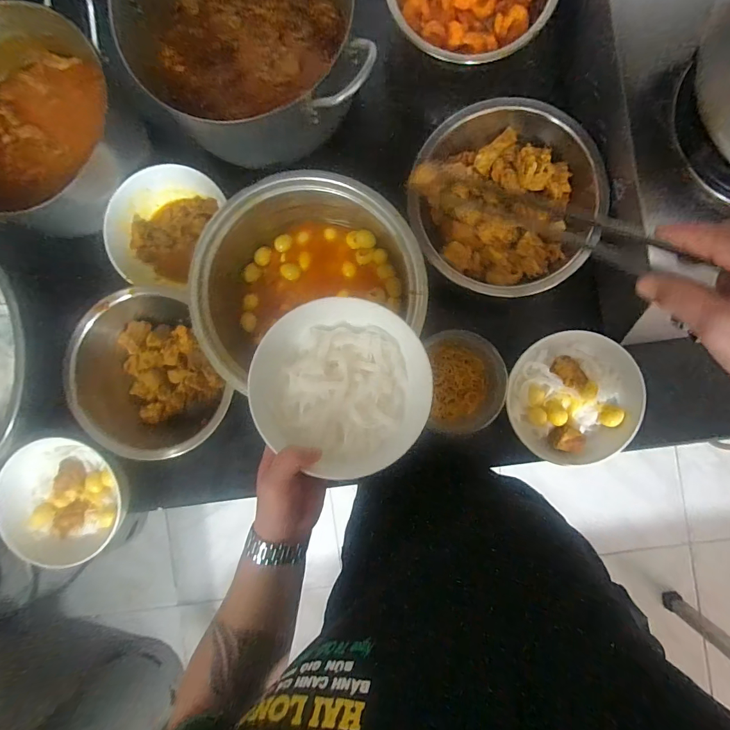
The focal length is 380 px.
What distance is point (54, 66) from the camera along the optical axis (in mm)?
539

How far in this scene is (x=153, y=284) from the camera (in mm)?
541

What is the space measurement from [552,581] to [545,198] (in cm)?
48.0

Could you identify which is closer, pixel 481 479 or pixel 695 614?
pixel 481 479

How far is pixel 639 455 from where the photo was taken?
129.7 cm

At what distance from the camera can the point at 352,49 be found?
0.439 metres

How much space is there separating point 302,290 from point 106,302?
25.3 centimetres

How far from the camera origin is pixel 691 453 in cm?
121.7

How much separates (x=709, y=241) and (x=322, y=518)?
0.918 metres

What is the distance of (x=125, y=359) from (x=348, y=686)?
0.513 m

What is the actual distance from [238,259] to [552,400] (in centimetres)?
45.5

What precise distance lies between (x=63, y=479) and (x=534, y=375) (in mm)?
661

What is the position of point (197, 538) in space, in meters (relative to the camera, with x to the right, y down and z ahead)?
(-0.617, 0.644, 1.395)

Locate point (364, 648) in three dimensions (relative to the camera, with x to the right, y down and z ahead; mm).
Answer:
(0, 168, 218)

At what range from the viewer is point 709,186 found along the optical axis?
15.95 inches

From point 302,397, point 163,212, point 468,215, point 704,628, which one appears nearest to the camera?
point 302,397

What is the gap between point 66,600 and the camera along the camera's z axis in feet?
4.130

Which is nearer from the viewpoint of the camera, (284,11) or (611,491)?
(284,11)

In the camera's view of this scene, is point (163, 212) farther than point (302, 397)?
Yes

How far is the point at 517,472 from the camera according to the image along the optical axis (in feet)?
4.406

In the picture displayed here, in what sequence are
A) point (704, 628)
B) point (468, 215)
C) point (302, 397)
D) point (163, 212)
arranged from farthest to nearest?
point (704, 628) > point (163, 212) > point (468, 215) > point (302, 397)

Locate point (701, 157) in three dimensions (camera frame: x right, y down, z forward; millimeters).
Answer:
(372, -228, 407)

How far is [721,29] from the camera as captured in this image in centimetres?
32.8
